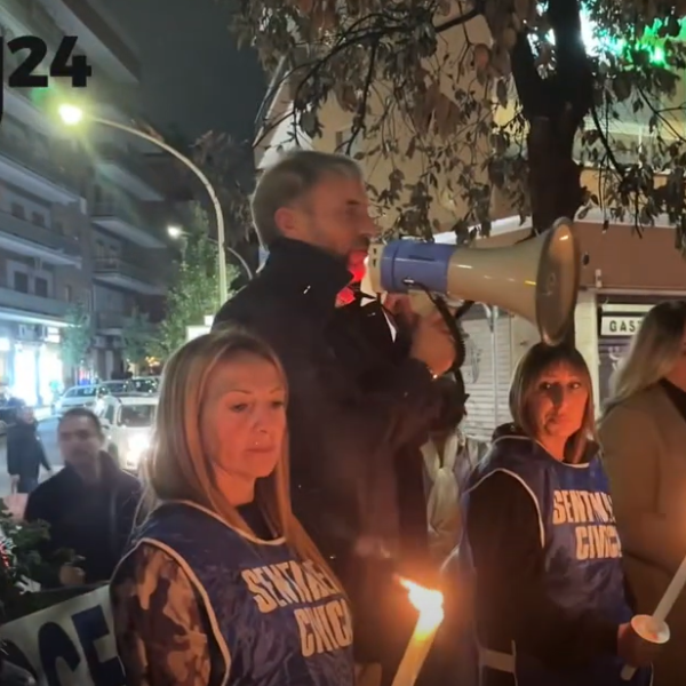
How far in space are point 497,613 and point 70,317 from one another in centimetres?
3214

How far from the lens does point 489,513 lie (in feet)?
8.38

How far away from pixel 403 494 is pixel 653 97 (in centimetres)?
402

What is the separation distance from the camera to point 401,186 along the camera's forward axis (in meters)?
5.59

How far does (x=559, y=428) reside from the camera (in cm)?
270

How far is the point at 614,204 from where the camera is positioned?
619 centimetres

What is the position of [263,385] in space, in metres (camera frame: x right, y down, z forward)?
(-0.14, 0.08, 1.74)

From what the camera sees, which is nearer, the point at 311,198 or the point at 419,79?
the point at 311,198

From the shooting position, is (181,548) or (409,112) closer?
(181,548)

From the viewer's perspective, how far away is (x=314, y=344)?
2.02 meters

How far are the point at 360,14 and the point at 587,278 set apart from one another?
5.76 meters

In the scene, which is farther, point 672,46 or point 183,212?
point 183,212

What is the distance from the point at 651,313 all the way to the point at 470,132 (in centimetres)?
295

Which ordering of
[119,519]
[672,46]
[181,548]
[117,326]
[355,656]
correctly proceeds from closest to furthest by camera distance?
[181,548], [355,656], [119,519], [672,46], [117,326]

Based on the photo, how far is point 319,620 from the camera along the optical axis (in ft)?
5.45

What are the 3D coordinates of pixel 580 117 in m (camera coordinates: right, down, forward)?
(0.96, -0.91, 3.93)

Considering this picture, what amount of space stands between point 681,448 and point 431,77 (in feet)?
7.49

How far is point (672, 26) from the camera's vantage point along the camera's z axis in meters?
3.95

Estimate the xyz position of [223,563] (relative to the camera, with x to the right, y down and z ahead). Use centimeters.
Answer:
(-19, 36, 158)

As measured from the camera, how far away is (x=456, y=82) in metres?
5.50

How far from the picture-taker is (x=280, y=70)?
17.8 ft

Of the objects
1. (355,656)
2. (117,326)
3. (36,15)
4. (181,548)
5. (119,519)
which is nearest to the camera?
(181,548)

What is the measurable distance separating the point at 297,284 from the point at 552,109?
225 cm
